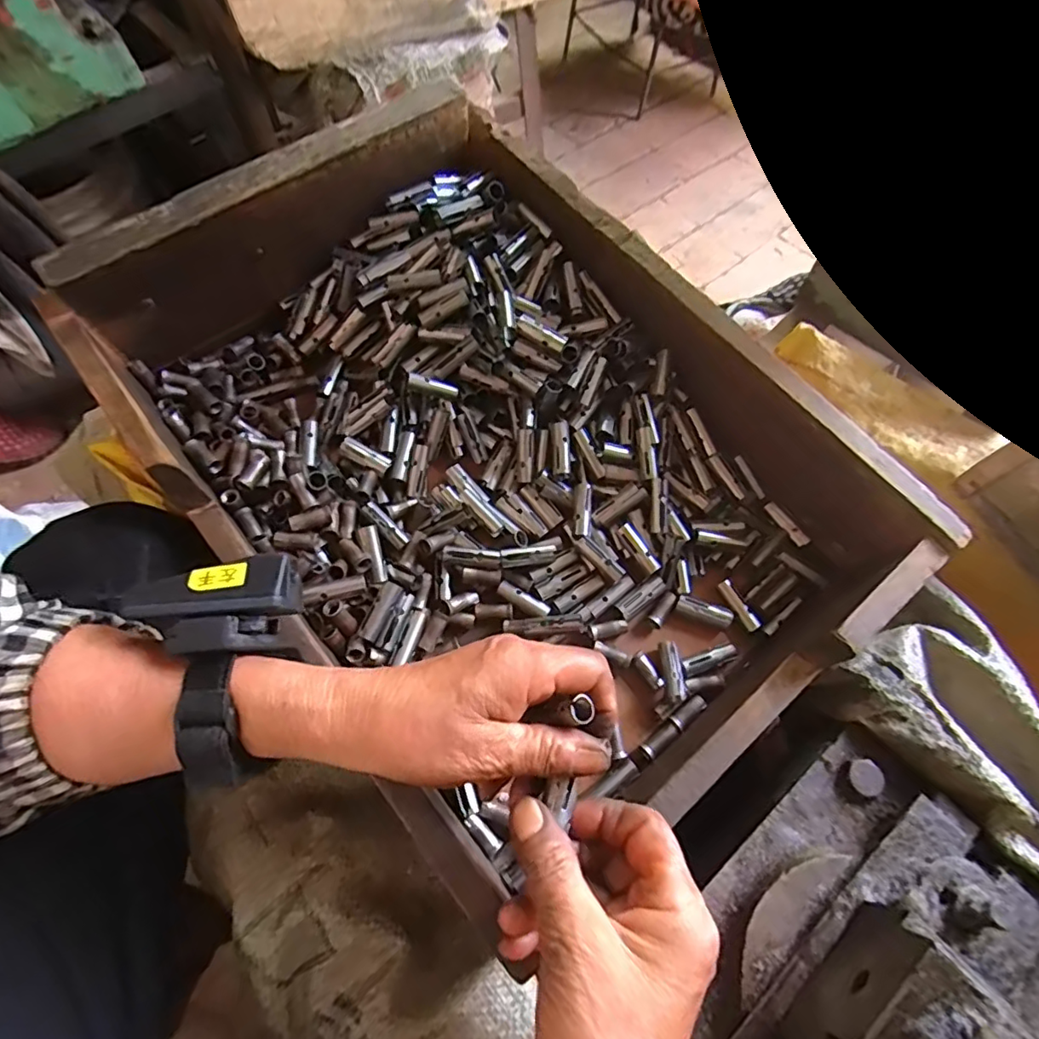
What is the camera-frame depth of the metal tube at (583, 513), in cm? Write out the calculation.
Edges: (583, 480), (581, 537)
Real span across the view: about 3.9 cm
Apparent span = sqrt((583 - 581)^2 + (537 - 480)^2) = 57 px
Focal length: about 550 px
Distance from the camera = focal length * real span / apparent span = 550 * 3.9 / 57 = 37.6 cm
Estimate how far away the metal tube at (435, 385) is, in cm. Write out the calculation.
Edges: (406, 380), (459, 394)
Real span across the view: about 3.8 cm
Apparent span = sqrt((459 - 406)^2 + (394 - 380)^2) = 55 px
Distance from the camera = focal length * real span / apparent span = 550 * 3.8 / 55 = 38.0 cm
